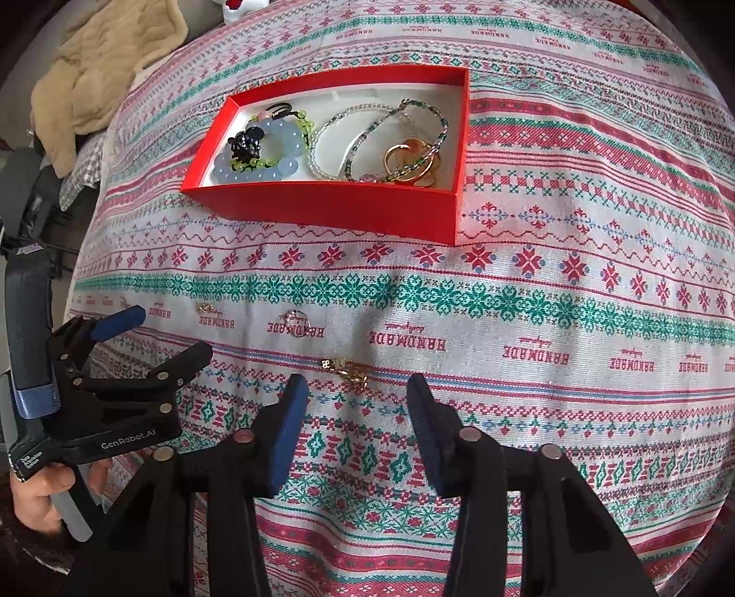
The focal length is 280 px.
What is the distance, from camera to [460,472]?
6.7cm

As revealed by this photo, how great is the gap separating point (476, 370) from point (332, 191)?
4.60 inches

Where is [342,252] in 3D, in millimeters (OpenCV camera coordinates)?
(-11, -36, 173)

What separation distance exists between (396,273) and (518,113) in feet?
0.52

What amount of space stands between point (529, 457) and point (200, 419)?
212mm

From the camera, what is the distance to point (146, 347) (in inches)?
8.37

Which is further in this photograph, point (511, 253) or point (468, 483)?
point (511, 253)

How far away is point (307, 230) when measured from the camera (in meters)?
0.19

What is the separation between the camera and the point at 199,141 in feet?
0.74

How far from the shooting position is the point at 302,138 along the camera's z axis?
15.1 centimetres

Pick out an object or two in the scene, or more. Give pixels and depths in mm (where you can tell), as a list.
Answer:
- small gold knotted earring (349, 368): 163 mm
- beige fleece blanket (101, 74)
- red rectangular cardboard box (331, 207): 148 mm

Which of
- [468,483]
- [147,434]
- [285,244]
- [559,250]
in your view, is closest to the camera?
[468,483]

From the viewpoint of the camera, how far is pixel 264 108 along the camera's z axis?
0.17 metres

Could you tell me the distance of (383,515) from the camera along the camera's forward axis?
0.12 metres

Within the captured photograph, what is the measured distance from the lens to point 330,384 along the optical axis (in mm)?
166

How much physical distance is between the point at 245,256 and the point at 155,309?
0.11 meters

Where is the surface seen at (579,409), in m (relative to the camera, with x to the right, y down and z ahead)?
(0.126, 0.057, 0.119)

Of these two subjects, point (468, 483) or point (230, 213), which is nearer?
point (468, 483)
